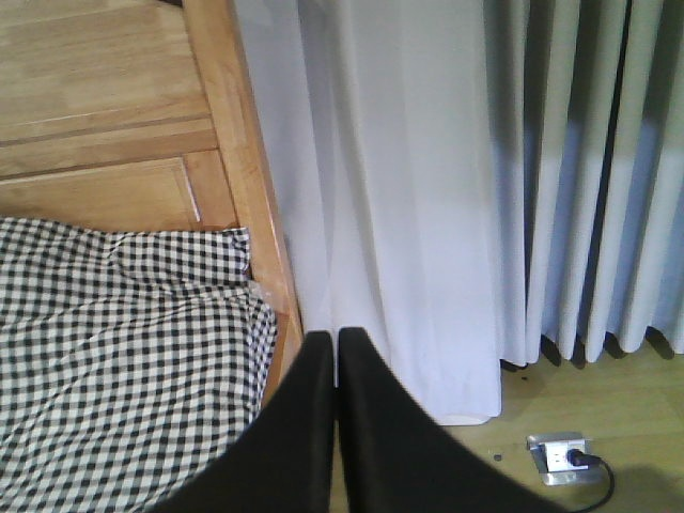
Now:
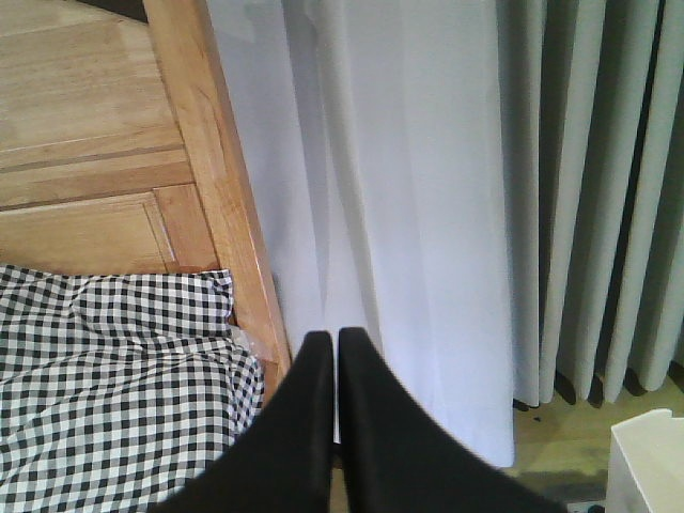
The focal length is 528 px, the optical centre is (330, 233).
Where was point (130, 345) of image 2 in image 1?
[161, 290]
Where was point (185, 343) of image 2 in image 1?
[208, 290]
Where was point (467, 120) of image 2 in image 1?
[458, 97]
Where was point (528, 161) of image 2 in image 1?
[514, 138]
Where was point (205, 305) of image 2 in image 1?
[226, 258]
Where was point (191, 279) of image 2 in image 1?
[214, 236]
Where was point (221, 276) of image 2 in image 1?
[240, 233]
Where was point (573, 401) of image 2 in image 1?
[557, 362]
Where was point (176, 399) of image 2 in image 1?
[204, 329]
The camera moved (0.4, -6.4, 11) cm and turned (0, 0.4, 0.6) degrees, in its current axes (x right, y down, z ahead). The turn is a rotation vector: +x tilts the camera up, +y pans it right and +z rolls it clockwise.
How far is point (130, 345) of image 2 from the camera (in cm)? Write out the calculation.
Same point in image 1: (161, 290)
Lens distortion: small
Without the rotation = (161, 290) rotated by (0, -0.4, -0.6) degrees = (158, 292)
Disparity in y = 292 - 345 = -53 px
Pixels from centre = 292 - 233 = 59 px
Depth = (focal length * move down - pixels from centre * move ahead) / disparity = (528 * (-6.4) - 59 * 11) / (-53) = (-3379.2 - 649) / (-53) = -4028.2 / (-53) = 76.0 cm
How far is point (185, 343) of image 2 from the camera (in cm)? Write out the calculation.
Same point in image 1: (208, 290)
Lens distortion: small
Without the rotation = (208, 290) rotated by (0, -0.4, -0.6) degrees = (205, 291)
Disparity in y = 291 - 343 = -52 px
Pixels from centre = 291 - 233 = 58 px
Depth = (focal length * move down - pixels from centre * move ahead) / disparity = (528 * (-6.4) - 58 * 11) / (-52) = (-3379.2 - 638) / (-52) = -4017.2 / (-52) = 77.3 cm
